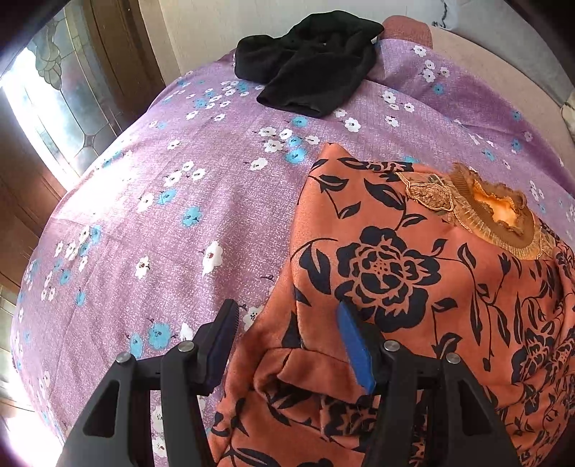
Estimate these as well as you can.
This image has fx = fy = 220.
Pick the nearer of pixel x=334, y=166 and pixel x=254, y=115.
pixel x=334, y=166
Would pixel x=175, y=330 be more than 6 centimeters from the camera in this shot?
Yep
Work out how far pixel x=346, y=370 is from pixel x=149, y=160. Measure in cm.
33
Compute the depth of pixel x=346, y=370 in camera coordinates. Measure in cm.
10
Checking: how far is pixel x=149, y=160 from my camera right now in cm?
25
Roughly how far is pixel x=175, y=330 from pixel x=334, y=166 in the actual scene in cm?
17
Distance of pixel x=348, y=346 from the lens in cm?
9
